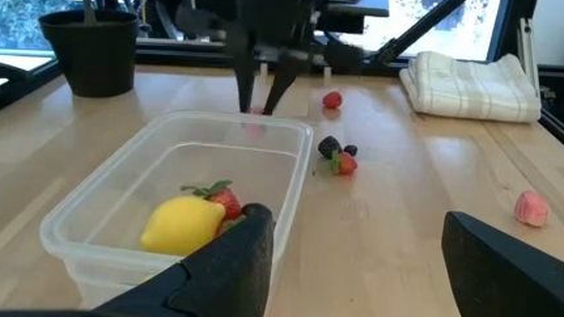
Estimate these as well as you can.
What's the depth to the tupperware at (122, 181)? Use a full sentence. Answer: The tupperware at (122, 181) appears at a camera distance of 28.8 centimetres.
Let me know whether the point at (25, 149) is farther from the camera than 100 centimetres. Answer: no
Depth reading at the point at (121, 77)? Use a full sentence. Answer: From the lens, the point at (121, 77) is about 58.6 centimetres away.
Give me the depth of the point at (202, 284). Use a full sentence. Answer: The distance from the camera to the point at (202, 284) is 6.9 centimetres.
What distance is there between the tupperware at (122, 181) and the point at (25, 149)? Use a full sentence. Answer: The direct distance between the tupperware at (122, 181) and the point at (25, 149) works out to 22.9 centimetres.
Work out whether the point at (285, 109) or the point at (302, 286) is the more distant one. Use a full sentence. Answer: Between the point at (285, 109) and the point at (302, 286), the one lying at greater depth is the point at (285, 109).
